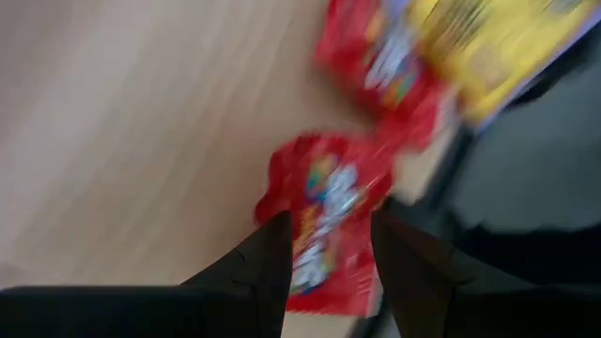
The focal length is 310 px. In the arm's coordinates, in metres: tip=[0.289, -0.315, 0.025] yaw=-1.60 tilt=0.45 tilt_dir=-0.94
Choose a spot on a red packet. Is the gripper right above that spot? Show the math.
Red packet: pixel (323, 211)
Going straight down, the gripper lands at: (318, 218)
Offset right in the image ~ 0.002 m
Offset up in the image ~ 0.002 m
Image right, in the arm's axes = (cos(yaw), sin(yaw)) = (cos(-1.60), sin(-1.60)) = (-0.029, -1.000)
Image up, in the arm's axes = (-sin(yaw), cos(yaw)) = (1.000, -0.029)
Move = offset right * image right + offset up * image up = 0.002 * (-0.029, -1.000) + 0.002 * (1.000, -0.029) = (0.002, -0.002) m
Target = tip + move = (0.289, -0.315) + (0.002, -0.002) = (0.291, -0.317) m
Distance to move = sqrt(0.002**2 + (-0.002)**2) = 0.003 m
Lined up (within 0.02 m)? 0.003 < 0.02, so yes
